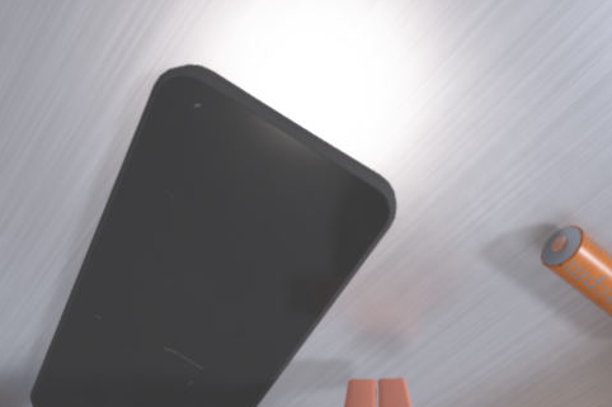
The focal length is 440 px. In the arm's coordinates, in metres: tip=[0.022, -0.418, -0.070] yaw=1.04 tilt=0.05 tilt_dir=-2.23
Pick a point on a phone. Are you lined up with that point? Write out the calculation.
Phone: at (206, 271)
Where the gripper would land: (378, 364)
Error right in the image ≈ -0.051 m
Error up in the image ≈ 0.043 m
Image right, in the arm's axes = (cos(yaw), sin(yaw)) = (cos(1.04), sin(1.04)) = (0.506, 0.862)
Image up, in the arm's axes = (-sin(yaw), cos(yaw)) = (-0.862, 0.506)
Move = error right * image right + error up * image up = -0.051 * (0.506, 0.862) + 0.043 * (-0.862, 0.506) = (-0.063, -0.022) m
Goal = tip + move = (0.022, -0.418) + (-0.063, -0.022) = (-0.041, -0.440) m
Length of the move = sqrt((-0.063)^2 + (-0.022)^2) = 0.067 m
Lined up (within 0.02 m)? 0.067 >= 0.02, so no
